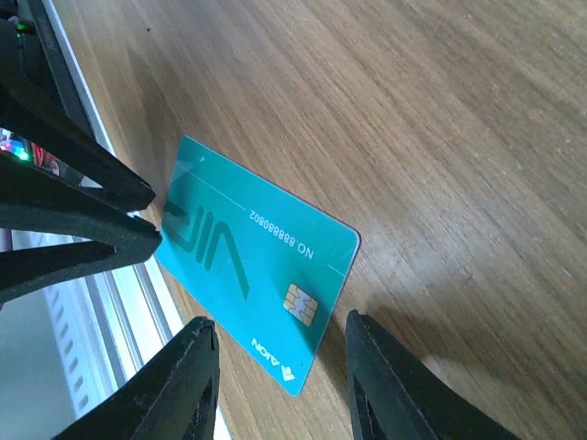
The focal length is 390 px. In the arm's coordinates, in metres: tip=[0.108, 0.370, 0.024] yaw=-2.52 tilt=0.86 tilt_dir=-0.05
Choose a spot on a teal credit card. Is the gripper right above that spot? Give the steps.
Teal credit card: at (260, 256)
Spot straight below the gripper: (317, 325)
Error right in the picture ≈ -0.021 m
Error up in the picture ≈ 0.017 m
Picture right, in the arm's axes = (cos(yaw), sin(yaw)) = (cos(-2.52), sin(-2.52)) = (-0.813, -0.582)
Picture up, in the arm's axes = (-sin(yaw), cos(yaw)) = (0.582, -0.813)
Move = error right × picture right + error up × picture up = -0.021 × (-0.813, -0.582) + 0.017 × (0.582, -0.813) = (0.027, -0.002) m
Target = tip + move = (0.108, 0.370) + (0.027, -0.002) = (0.135, 0.368) m
Length of the move = √(0.027² + (-0.002)²) = 0.027 m
Lined up (within 0.02 m)? 0.027 ≥ 0.02, so no
